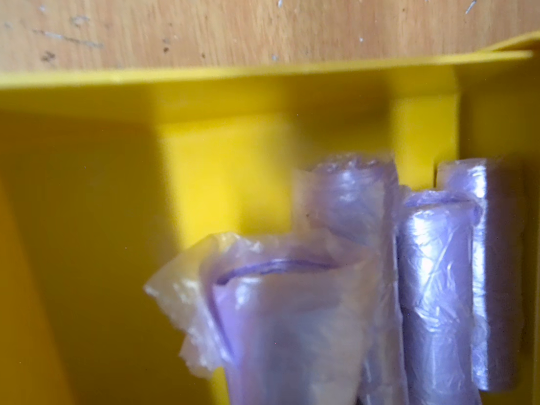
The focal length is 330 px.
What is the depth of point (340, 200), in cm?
10.7
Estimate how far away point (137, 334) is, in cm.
11.4
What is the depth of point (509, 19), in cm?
19.4
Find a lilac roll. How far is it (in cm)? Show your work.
Position in the image: (488, 180)
Edges: (475, 159), (517, 381)
Span in pixels = √((517 − 475)² + (381 − 159)²) = 226 px
Real span ≈ 9.2 cm
Depth = focal length × real span ÷ span in pixels = 330 × 9.2 ÷ 226 = 13.4 cm
